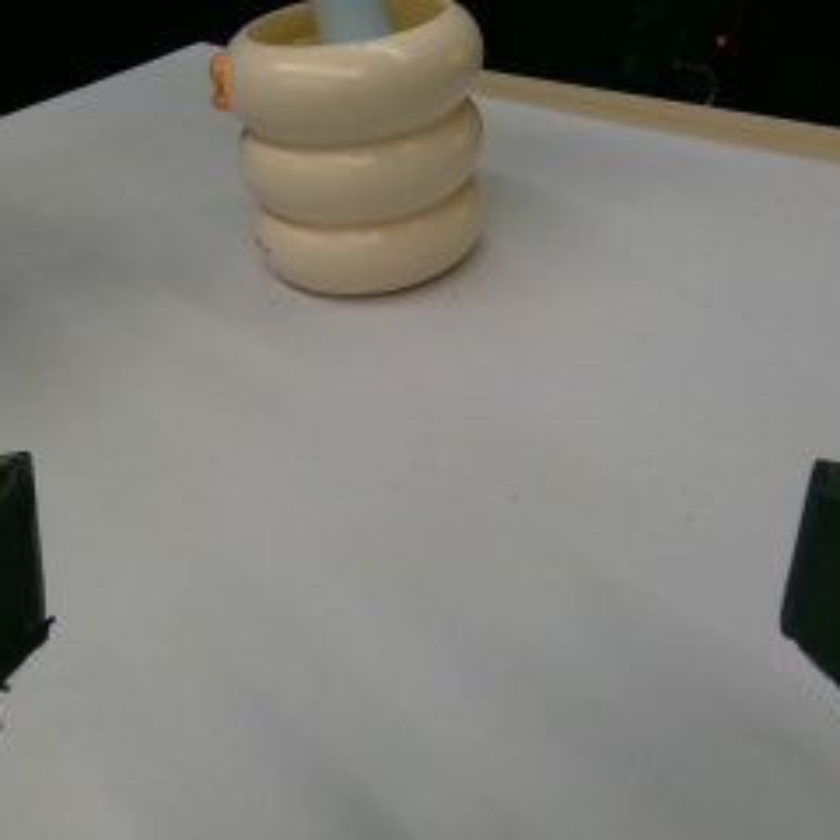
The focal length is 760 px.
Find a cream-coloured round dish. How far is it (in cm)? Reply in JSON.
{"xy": [323, 96], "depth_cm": 26.8}
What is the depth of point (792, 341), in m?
0.27
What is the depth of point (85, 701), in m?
0.20
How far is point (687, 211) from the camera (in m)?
0.34
